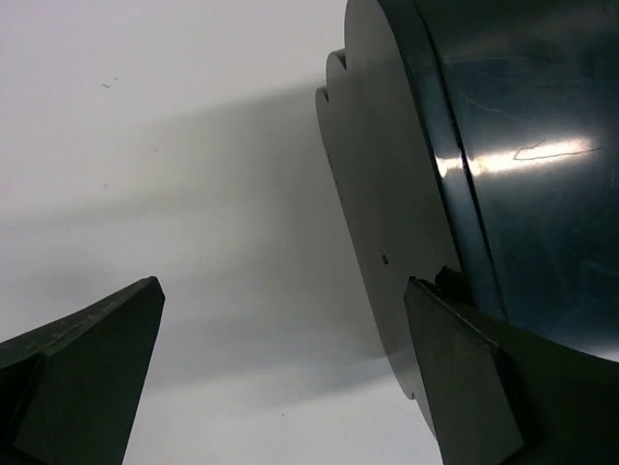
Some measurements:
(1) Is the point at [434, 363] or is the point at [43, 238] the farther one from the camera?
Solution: the point at [43, 238]
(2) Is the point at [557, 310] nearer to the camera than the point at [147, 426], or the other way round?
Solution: the point at [557, 310]
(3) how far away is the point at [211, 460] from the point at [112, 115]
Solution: 9.8 inches
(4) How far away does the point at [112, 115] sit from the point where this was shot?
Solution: 11.1 inches
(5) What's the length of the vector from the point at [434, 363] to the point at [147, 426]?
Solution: 9.8 inches
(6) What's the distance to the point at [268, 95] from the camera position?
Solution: 11.4 inches
